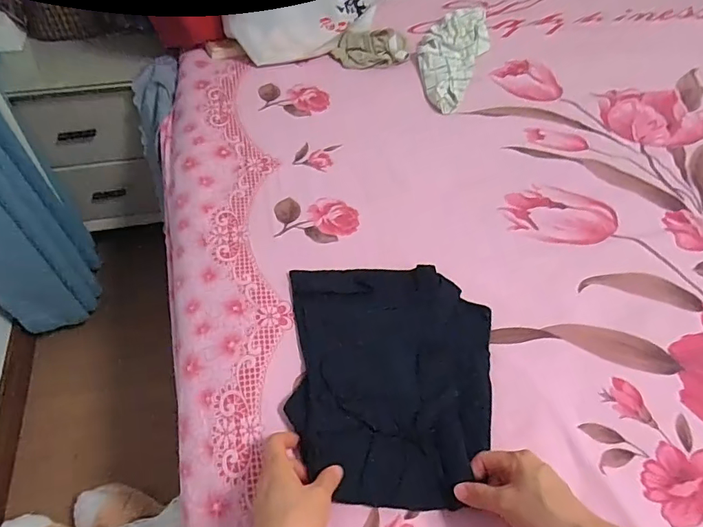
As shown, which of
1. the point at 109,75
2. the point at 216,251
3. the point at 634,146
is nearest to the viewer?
the point at 216,251

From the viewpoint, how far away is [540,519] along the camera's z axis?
399 mm

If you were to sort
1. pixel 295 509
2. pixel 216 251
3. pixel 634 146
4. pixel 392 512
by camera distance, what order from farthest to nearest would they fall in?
pixel 634 146 → pixel 216 251 → pixel 392 512 → pixel 295 509

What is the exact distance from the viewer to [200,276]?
647 mm

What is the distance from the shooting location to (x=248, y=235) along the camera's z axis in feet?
2.254

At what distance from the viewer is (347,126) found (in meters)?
0.835

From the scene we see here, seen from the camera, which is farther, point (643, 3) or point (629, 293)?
point (643, 3)

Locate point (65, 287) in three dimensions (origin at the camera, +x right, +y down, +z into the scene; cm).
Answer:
(-63.3, 5.2, 102.7)

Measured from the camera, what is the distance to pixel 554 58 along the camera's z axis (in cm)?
98.0

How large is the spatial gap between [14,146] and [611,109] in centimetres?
113.8

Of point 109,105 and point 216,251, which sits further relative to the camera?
point 109,105

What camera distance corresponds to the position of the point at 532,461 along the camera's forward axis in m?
0.458

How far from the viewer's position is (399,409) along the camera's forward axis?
0.546 metres

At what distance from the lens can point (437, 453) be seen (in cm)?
51.9

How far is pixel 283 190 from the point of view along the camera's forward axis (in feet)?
2.421

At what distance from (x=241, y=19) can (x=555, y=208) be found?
24.74 inches

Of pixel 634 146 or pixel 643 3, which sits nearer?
pixel 634 146

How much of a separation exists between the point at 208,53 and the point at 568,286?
29.81 inches

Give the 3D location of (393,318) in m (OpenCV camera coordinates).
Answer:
(0.056, 0.073, 0.614)

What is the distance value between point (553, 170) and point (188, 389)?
2.220ft

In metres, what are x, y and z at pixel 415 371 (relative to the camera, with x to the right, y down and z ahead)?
(0.079, 0.134, 0.574)

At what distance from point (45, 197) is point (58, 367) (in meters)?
0.426

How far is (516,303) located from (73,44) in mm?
1055
